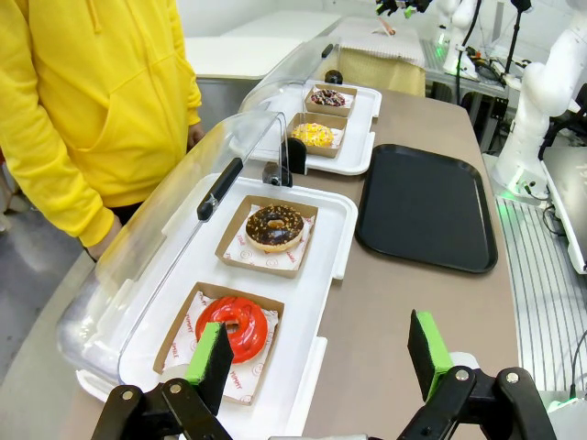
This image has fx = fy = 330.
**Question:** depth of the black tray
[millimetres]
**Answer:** Roughly 615 millimeters from the viewpoint.

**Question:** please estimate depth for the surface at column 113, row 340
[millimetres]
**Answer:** About 240 millimeters from the camera.

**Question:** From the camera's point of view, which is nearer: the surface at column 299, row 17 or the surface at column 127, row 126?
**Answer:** It looks like the surface at column 127, row 126 is nearer.

